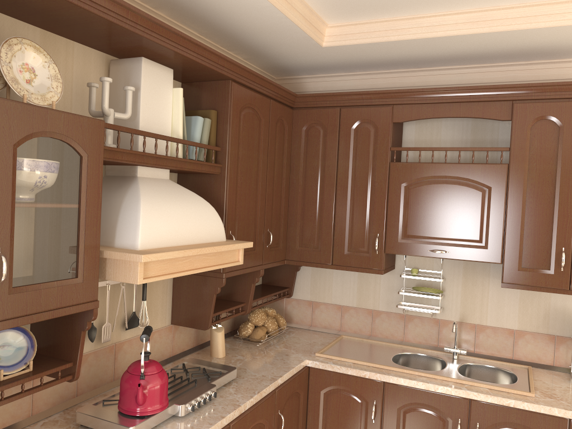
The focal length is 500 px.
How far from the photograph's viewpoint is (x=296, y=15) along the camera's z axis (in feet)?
7.48

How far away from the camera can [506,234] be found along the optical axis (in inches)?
98.6

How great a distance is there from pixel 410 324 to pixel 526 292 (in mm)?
676

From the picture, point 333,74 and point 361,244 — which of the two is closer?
point 361,244

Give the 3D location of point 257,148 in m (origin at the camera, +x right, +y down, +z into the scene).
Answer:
(-0.15, -0.35, 2.62)

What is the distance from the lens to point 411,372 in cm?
250

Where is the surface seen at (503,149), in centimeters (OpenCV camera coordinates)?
(111, -33, 252)

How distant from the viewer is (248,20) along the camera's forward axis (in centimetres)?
229

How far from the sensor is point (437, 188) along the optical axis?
2649mm

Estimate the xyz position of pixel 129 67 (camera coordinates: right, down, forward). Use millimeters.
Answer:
(-628, -588, 1986)

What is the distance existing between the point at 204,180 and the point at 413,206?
1.13 metres

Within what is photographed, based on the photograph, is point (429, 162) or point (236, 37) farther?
point (429, 162)

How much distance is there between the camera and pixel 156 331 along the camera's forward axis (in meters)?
2.40

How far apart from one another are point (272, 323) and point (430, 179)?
124 cm

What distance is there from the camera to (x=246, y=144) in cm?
251

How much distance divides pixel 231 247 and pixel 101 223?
0.55 m

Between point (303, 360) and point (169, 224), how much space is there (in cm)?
118

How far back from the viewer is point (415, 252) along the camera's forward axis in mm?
2695

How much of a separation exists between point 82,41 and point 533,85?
2054mm

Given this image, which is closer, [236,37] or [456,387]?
[456,387]

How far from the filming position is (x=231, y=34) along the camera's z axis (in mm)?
2492

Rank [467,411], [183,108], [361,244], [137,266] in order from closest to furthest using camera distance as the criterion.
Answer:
[137,266]
[183,108]
[467,411]
[361,244]

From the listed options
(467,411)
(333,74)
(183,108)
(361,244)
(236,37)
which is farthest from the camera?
(333,74)
